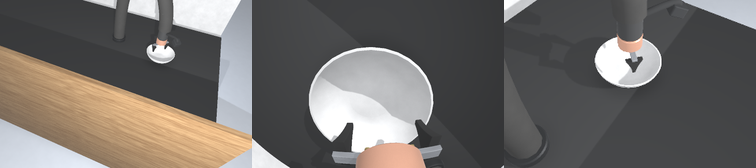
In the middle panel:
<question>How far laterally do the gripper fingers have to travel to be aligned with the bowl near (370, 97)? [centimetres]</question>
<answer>1.7 centimeters left</answer>
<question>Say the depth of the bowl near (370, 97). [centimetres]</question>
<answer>19.0 centimeters</answer>
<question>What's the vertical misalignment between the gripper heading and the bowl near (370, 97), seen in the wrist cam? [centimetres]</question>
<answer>0.3 centimeters up</answer>
